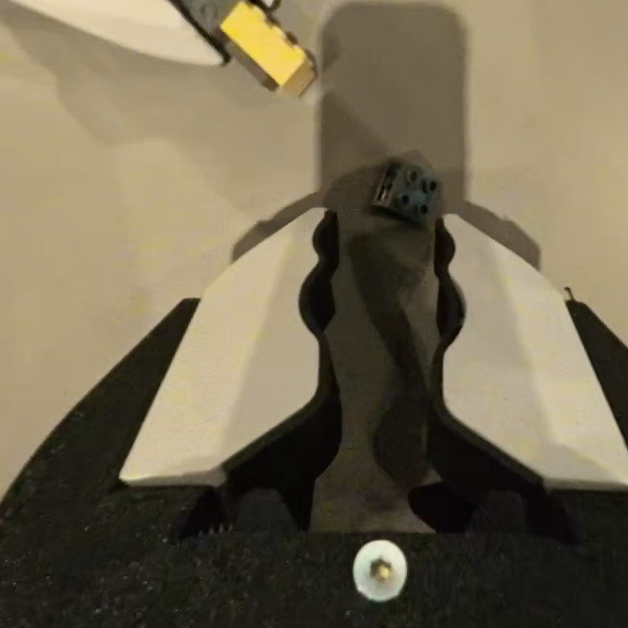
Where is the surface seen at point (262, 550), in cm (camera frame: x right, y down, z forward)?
(-0.5, 2.5, 5.7)

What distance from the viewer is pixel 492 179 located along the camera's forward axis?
5.53 inches

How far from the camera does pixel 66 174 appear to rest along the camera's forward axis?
6.23 inches

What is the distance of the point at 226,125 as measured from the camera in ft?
0.491

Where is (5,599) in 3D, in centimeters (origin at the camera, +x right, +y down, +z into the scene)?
(-3.2, 3.0, 6.1)

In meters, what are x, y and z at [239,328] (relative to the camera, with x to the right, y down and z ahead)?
(-0.013, 0.001, 0.091)

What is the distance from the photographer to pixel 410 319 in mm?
150

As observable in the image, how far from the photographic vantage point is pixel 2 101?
0.158 meters

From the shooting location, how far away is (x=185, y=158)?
0.153 m

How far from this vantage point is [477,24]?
13.4cm

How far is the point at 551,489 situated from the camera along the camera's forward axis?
0.061m

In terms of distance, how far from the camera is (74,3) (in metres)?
0.117
